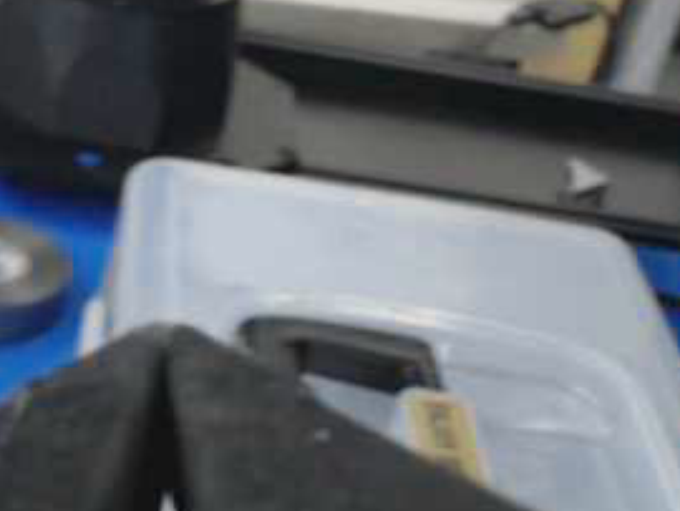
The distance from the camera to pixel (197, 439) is 11.4 centimeters.
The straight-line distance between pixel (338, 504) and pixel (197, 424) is 2.0 centimeters.
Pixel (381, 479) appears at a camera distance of 10.6 centimeters.
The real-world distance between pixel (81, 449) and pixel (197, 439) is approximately 0.8 centimeters.
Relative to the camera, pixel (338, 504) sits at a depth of 10.1 centimeters.
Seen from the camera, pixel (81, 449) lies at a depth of 11.4 centimeters.
